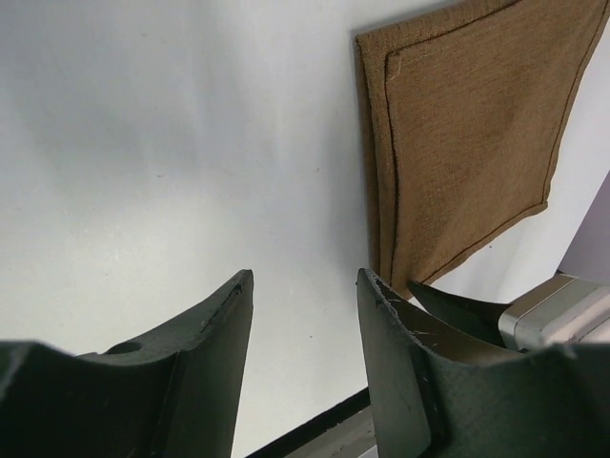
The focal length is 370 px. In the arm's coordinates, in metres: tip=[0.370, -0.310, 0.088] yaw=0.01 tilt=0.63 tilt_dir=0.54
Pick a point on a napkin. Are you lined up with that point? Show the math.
Napkin: pixel (467, 142)
Going straight down, the gripper lands at: (230, 200)
Error right in the picture ≈ 0.188 m
Error up in the picture ≈ -0.002 m
Picture right, in the arm's axes = (cos(yaw), sin(yaw)) = (cos(0.01), sin(0.01)) = (1.000, 0.010)
Picture up, in the arm's axes = (-sin(yaw), cos(yaw)) = (-0.010, 1.000)
Move = error right × picture right + error up × picture up = 0.188 × (1.000, 0.010) + (-0.002) × (-0.010, 1.000) = (0.188, 0.000) m
Goal = tip + move = (0.370, -0.310) + (0.188, 0.000) = (0.558, -0.310) m
Distance to move = √(0.188² + 0.000²) = 0.188 m
Lined up (within 0.02 m)? 0.188 ≥ 0.02, so no
